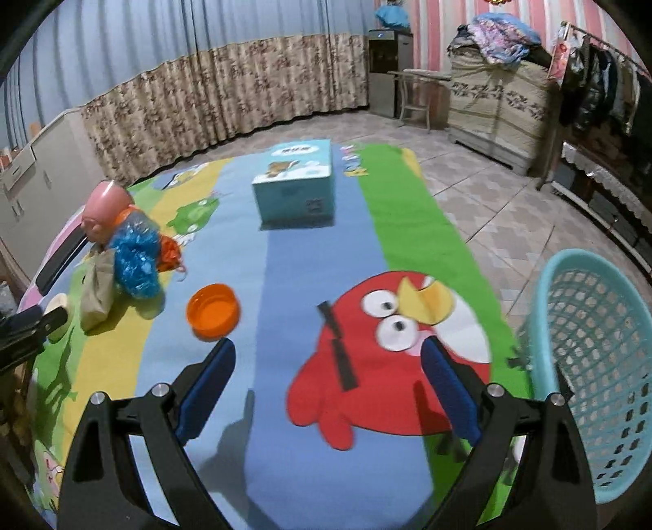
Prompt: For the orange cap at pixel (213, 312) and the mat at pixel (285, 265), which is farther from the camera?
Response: The mat is the more distant one.

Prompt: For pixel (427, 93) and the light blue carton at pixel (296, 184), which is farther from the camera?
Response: Pixel (427, 93) is the more distant one.

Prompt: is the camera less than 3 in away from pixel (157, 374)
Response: no

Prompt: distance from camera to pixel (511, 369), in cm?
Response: Looks like 12.0 cm.

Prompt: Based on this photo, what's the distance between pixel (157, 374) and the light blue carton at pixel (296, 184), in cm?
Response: My estimate is 18.8 cm.

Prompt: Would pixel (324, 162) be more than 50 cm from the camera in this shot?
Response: no

